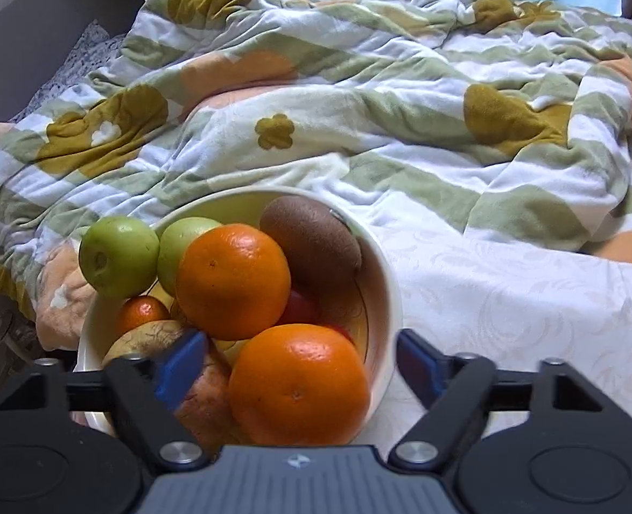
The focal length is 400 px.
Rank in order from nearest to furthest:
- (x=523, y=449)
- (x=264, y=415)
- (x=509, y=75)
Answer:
(x=523, y=449) < (x=264, y=415) < (x=509, y=75)

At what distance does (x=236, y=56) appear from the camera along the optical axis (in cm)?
69.0

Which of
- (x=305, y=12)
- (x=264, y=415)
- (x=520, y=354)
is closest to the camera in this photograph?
(x=264, y=415)

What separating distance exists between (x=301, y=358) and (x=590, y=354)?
163mm

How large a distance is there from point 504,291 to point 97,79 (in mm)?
980

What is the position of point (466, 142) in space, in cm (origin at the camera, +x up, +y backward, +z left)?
(16.3, -53.5, -21.9)

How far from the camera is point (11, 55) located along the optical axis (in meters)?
0.785

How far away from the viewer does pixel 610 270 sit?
216 mm

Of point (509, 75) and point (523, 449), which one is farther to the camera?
point (509, 75)

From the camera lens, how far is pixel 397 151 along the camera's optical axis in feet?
1.844

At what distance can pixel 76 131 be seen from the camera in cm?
72.5

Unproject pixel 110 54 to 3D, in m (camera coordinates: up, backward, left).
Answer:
(0.597, -0.965, 0.604)

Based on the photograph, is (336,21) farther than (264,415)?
Yes

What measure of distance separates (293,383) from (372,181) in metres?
0.435

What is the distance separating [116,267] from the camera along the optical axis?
20.9 centimetres

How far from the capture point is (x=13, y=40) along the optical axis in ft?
2.554

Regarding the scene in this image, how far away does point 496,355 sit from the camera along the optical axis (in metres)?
0.197

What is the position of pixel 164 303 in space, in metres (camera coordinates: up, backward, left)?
(-0.031, -0.249, 0.099)

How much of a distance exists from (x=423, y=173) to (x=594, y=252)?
25.0cm

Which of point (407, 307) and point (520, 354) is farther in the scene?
point (407, 307)

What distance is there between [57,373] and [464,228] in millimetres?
444

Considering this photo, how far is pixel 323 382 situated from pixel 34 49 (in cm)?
127.4

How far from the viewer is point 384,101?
57.5 cm
